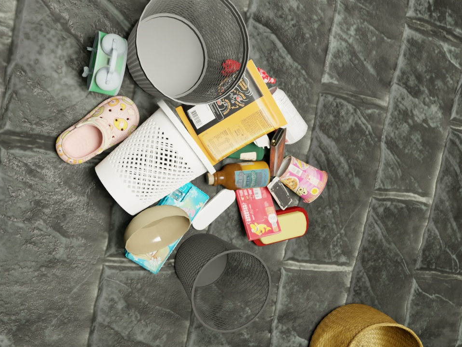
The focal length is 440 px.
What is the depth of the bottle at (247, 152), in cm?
110.4
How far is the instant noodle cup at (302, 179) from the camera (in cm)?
116.1
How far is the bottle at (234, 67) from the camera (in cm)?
108.6
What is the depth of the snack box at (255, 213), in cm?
113.0
